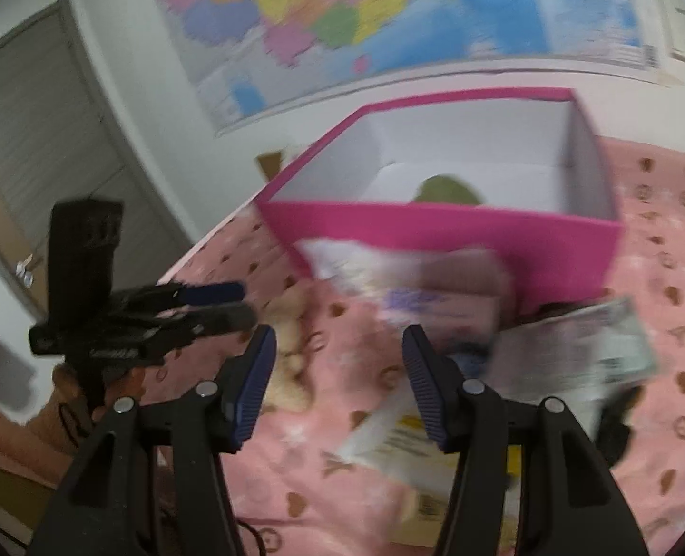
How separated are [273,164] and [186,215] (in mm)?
984

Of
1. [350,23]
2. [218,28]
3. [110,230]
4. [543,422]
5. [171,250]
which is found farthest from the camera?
[171,250]

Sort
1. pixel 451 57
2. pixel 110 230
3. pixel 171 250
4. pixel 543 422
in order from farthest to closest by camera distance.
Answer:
pixel 171 250 > pixel 451 57 > pixel 110 230 > pixel 543 422

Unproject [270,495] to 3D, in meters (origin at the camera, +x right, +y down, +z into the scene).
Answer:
(-0.049, 0.154, 0.159)

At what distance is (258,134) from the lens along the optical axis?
23.60 inches

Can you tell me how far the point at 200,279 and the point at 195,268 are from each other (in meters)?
0.038

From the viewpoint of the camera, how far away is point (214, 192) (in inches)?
37.86

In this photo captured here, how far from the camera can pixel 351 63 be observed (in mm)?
355

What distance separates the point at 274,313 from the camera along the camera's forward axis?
291 millimetres

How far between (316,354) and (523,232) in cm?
18.4

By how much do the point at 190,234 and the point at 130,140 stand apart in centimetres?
60.8

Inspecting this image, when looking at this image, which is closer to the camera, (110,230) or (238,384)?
(238,384)

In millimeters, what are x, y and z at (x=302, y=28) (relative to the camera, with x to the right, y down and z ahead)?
(-63, -397, 338)

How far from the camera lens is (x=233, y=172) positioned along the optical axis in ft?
2.563

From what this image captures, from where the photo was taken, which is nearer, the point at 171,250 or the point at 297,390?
the point at 297,390

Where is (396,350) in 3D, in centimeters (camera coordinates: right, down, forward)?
(4.1, 5.6, 21.8)

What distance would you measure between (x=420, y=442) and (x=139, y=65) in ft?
4.013

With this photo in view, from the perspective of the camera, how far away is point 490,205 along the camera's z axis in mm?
284

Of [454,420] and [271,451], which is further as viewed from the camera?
[271,451]

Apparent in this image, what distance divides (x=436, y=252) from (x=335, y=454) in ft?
0.483

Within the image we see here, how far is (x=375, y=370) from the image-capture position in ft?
0.696

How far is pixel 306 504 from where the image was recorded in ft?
0.485

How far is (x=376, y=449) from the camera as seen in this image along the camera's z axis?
0.143 metres
